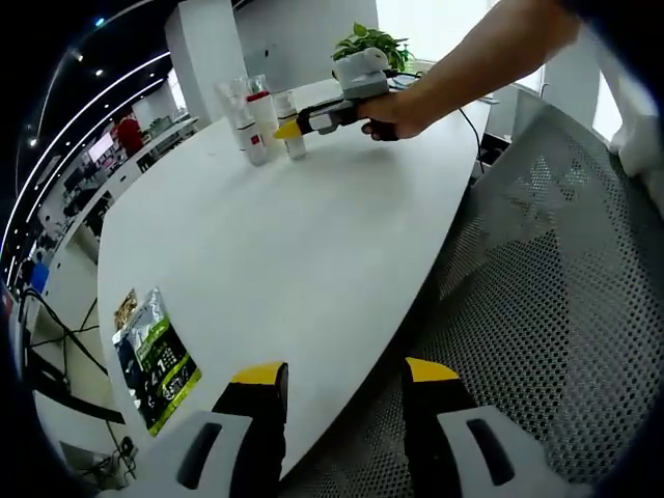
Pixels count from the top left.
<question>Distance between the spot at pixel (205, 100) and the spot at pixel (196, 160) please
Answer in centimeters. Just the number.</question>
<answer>236.9</answer>
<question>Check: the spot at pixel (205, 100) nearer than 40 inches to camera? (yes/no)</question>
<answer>no</answer>
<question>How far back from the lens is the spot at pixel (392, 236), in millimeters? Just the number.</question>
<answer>213</answer>
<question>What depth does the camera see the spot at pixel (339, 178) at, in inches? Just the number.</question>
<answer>11.2</answer>
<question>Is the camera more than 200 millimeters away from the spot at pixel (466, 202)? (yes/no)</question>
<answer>yes</answer>
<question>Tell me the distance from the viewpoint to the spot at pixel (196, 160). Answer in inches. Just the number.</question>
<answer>18.5</answer>
